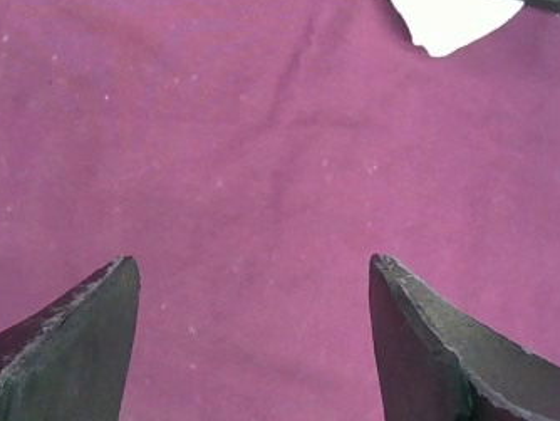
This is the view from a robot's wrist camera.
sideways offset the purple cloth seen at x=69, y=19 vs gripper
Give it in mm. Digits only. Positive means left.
74
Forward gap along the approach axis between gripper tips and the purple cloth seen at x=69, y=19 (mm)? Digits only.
122
